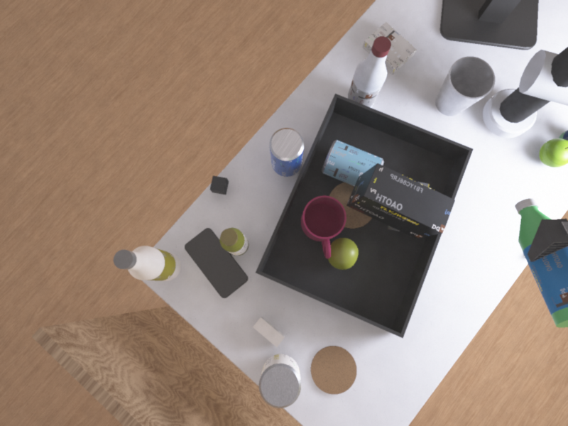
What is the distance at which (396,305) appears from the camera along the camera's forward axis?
83.3cm

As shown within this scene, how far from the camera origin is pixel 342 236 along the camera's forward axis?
2.819 feet

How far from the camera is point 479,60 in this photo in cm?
81.3

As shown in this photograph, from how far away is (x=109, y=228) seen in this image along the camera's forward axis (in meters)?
1.82

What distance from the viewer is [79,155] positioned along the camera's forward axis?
187.8 centimetres

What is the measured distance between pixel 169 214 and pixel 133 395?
3.828ft

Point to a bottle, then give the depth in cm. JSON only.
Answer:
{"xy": [370, 74], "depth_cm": 74.8}

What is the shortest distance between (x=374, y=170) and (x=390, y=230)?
20.2 cm

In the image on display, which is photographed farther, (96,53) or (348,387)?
(96,53)

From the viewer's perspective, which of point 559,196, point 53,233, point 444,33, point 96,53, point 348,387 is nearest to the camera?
point 348,387

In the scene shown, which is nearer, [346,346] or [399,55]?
[346,346]

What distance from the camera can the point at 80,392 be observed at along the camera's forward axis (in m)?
1.70

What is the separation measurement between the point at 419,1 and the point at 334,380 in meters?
0.87

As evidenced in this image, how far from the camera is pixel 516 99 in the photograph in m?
0.81

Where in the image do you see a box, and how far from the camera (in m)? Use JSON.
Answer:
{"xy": [397, 48], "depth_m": 0.910}

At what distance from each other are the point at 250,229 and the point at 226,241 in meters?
0.15

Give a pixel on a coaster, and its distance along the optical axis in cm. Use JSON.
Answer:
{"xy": [334, 370], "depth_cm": 81.1}

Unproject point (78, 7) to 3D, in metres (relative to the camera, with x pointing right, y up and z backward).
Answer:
(-1.018, 1.018, -2.015)

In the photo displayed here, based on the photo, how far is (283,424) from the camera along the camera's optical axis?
1.26 meters

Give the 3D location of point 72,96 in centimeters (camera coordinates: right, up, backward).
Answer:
(-100.2, 55.1, -193.1)

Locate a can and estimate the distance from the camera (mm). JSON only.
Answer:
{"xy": [280, 381], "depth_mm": 707}
